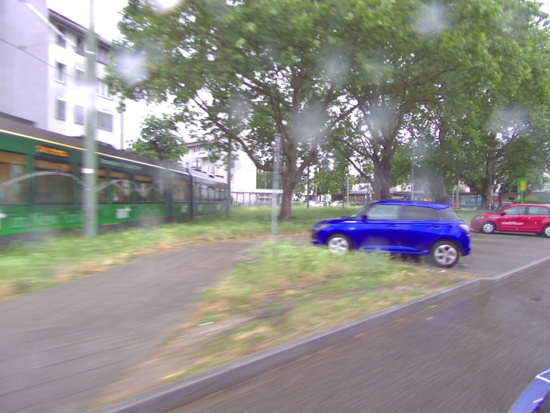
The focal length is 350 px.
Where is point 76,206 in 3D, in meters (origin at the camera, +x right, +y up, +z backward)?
(-6.06, 0.00, -10.58)

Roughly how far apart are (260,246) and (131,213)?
8.31 m

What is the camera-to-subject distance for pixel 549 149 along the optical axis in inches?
1289

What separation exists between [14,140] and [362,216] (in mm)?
8680

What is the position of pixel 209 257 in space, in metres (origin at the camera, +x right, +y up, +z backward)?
(-1.50, -1.12, -7.98)

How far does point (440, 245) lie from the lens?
8231 millimetres

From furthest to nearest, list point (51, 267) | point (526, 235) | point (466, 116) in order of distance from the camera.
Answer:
1. point (466, 116)
2. point (526, 235)
3. point (51, 267)

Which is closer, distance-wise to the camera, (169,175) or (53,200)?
(53,200)

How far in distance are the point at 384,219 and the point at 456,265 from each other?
189 cm

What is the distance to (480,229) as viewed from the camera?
18.8m

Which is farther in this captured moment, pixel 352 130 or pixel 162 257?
pixel 352 130

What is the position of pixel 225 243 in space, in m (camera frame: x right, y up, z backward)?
(-1.46, -1.04, -10.30)

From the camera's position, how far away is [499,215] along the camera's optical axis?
56.0ft

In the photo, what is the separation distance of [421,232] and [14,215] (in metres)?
9.76

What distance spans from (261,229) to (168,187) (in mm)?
7423

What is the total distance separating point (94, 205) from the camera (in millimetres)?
9708

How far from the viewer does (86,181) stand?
959cm

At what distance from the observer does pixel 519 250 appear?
441 inches

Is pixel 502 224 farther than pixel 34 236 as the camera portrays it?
Yes

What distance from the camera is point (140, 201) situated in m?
14.6

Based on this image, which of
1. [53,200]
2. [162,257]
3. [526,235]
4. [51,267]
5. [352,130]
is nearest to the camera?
[51,267]

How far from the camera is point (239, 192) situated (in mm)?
60474

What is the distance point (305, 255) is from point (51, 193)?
23.9 ft
